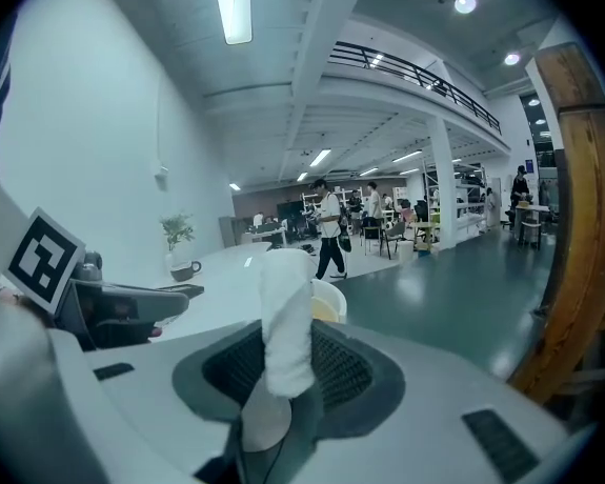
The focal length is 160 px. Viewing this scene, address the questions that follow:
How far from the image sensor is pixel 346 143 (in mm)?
3672

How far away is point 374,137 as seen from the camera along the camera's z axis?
3.19 metres

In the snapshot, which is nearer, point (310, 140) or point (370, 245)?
point (310, 140)

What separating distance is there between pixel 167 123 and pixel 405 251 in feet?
11.87

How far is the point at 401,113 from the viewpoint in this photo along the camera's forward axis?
2.14 meters

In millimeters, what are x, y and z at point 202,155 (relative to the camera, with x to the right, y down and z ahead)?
(-1023, -915, 1350)

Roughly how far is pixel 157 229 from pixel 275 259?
2.950 feet

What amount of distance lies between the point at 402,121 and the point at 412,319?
3413 millimetres

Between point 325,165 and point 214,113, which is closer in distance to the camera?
point 214,113

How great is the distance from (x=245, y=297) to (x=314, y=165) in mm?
4512

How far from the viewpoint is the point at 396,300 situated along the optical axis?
4.575 ft

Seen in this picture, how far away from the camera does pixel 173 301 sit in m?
0.14

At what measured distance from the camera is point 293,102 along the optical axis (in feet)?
5.43

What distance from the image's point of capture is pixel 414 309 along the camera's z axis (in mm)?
1199

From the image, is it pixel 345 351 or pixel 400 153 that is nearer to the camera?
pixel 345 351

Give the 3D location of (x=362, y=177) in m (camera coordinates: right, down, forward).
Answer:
(1.983, -2.111, 4.897)

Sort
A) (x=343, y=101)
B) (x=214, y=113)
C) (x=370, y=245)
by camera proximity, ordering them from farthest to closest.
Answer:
(x=370, y=245) → (x=343, y=101) → (x=214, y=113)

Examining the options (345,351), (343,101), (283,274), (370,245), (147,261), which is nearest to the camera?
(345,351)

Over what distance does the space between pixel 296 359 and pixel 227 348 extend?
0.05 metres

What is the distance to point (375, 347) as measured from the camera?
6.5 cm

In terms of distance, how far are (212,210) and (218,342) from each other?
1743 millimetres

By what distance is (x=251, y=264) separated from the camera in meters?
0.69

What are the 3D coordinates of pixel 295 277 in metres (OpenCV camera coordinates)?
(-0.005, 0.022, 0.099)
